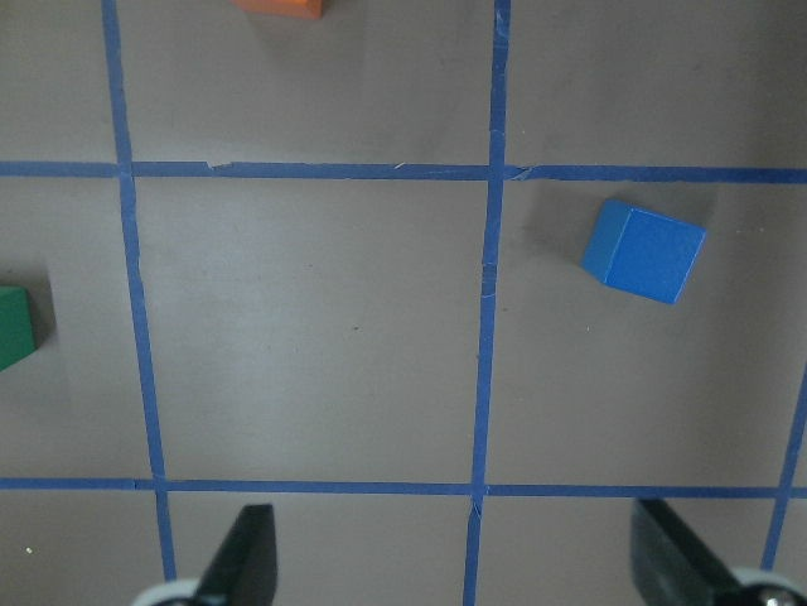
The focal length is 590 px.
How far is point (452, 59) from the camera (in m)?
0.367
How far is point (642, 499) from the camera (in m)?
0.462
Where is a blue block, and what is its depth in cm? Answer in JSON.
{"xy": [643, 251], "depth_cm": 34.8}
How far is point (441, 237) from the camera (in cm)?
39.8
